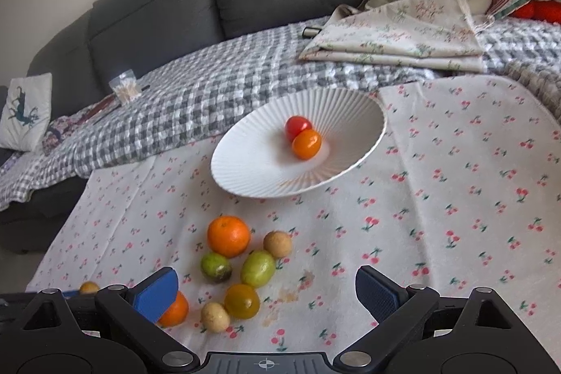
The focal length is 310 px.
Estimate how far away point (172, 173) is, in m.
0.481
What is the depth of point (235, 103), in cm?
49.3
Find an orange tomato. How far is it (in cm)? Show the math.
Pixel: (306, 144)
Edges: (296, 155), (318, 133)
Size in the image = √((318 − 296)² + (155 − 133)²) = 31 px
True size ≈ 3.8 cm
Depth = focal length × true size / size in the image = 310 × 3.8 / 31 = 38.0 cm
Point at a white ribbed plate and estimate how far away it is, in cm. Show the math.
Pixel: (254, 162)
Edges: (211, 175), (383, 110)
Size in the image = √((383 − 211)² + (175 − 110)²) = 184 px
True size ≈ 21.6 cm
Depth = focal length × true size / size in the image = 310 × 21.6 / 184 = 36.4 cm
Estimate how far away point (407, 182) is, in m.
0.290
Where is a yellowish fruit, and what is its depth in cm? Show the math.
Pixel: (277, 243)
Edges: (263, 244), (291, 244)
Size in the image = 291 − 263 = 28 px
True size ≈ 2.6 cm
Depth = focal length × true size / size in the image = 310 × 2.6 / 28 = 28.8 cm
